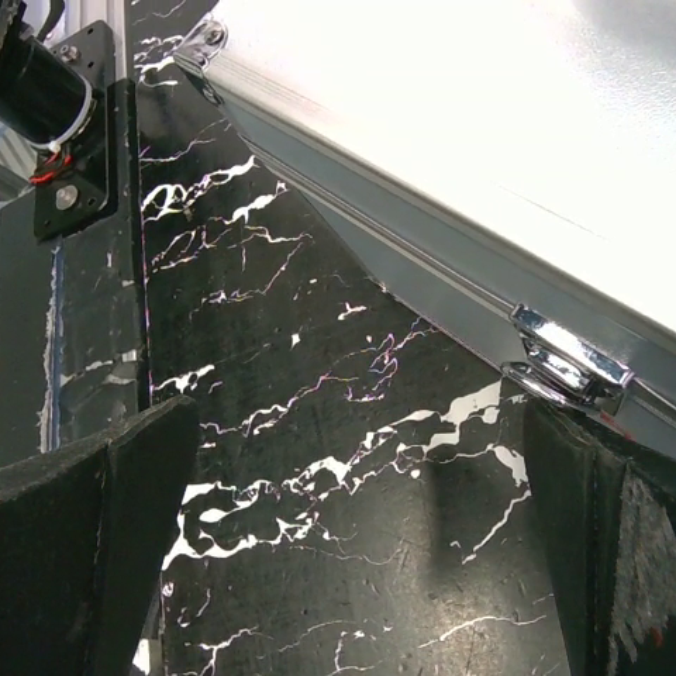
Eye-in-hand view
[INFO] end effector tip to the chrome latch at (565, 372) distance: 2 in.
